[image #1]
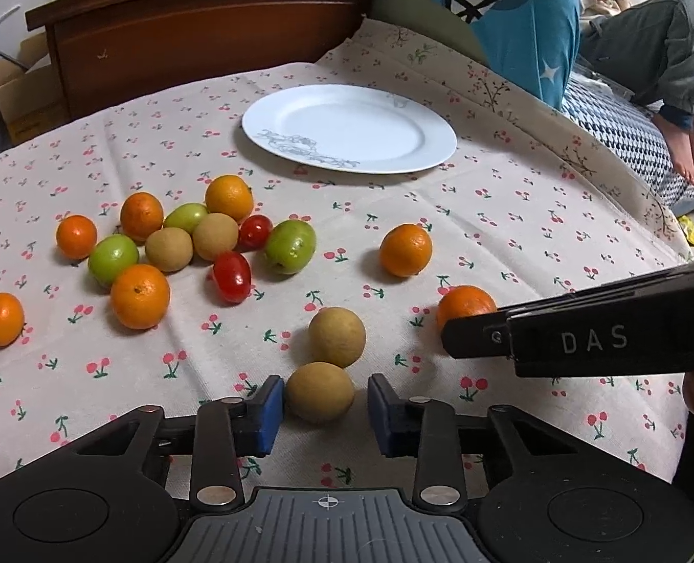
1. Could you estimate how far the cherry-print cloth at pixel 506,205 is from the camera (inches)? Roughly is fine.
12 inches
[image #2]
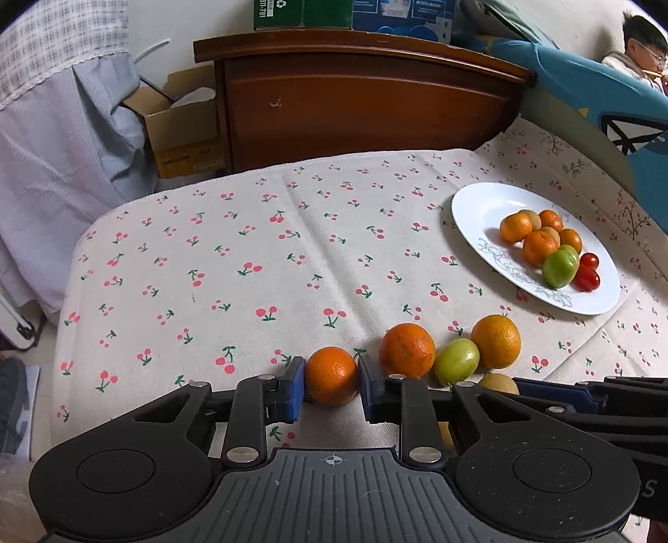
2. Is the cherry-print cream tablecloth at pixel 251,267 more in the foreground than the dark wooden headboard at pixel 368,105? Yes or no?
Yes
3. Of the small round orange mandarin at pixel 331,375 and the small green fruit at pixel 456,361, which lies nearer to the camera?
The small round orange mandarin
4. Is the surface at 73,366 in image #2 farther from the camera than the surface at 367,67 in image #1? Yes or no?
No
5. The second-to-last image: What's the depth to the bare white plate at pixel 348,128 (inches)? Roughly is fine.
14 inches
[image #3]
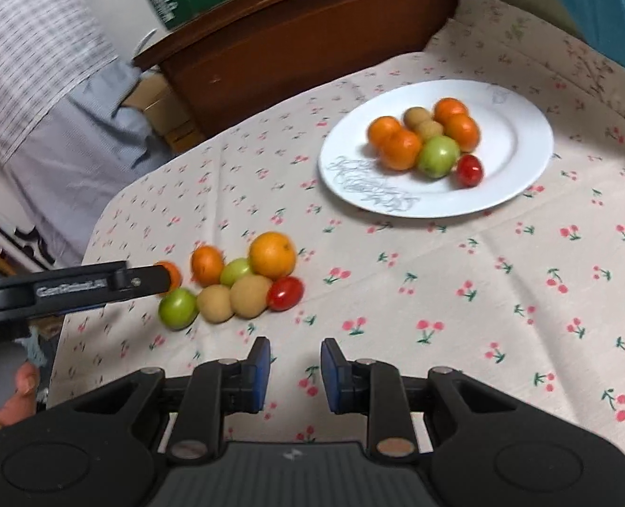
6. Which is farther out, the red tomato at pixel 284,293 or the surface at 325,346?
The red tomato at pixel 284,293
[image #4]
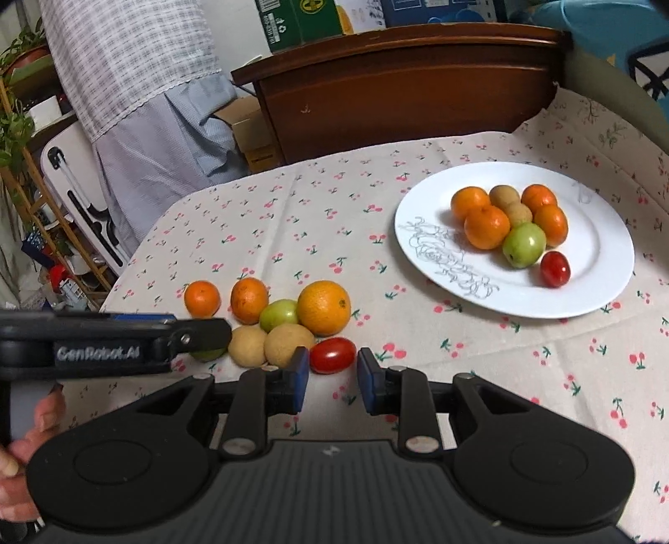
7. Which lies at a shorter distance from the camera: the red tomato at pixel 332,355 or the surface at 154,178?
The red tomato at pixel 332,355
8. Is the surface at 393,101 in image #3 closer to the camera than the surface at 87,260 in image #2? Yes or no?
No
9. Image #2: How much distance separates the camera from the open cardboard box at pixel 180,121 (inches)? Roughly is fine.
16 inches
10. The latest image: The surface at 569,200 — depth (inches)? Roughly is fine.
8 inches
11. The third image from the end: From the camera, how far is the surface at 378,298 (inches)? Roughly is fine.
8 inches
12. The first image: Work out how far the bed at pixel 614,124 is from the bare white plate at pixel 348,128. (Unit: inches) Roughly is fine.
18 inches
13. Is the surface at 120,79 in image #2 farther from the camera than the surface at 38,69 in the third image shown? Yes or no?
No
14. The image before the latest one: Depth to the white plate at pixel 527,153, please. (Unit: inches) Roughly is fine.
9 inches
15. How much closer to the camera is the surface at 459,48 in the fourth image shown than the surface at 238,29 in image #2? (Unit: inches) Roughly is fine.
9 inches
